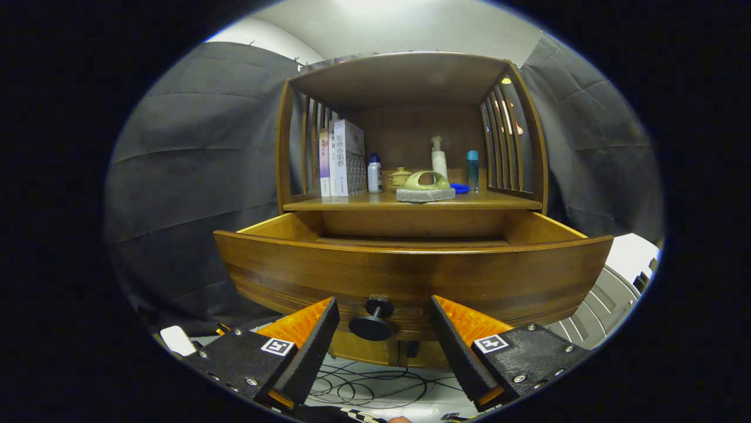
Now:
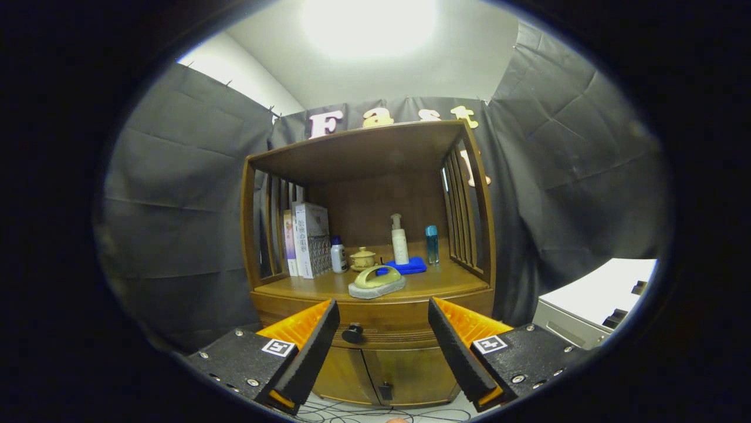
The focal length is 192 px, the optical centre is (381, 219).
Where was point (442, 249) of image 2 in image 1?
[481, 179]
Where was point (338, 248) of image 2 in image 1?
[375, 165]
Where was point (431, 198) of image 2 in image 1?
[471, 130]
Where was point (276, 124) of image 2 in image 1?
[301, 71]
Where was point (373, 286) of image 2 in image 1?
[426, 189]
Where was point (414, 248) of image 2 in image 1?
[452, 175]
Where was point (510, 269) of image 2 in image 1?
hidden
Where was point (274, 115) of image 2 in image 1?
[300, 64]
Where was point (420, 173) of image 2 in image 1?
[460, 106]
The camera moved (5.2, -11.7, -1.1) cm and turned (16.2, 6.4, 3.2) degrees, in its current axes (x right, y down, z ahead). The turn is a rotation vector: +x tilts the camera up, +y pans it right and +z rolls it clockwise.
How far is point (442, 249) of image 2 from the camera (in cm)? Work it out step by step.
In image 1: (481, 179)
Lens distortion: too large to triangulate
Depth by eye ≈ 67.9 cm
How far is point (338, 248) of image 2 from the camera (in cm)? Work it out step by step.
In image 1: (375, 165)
Lens distortion: too large to triangulate
Depth by eye ≈ 58.6 cm
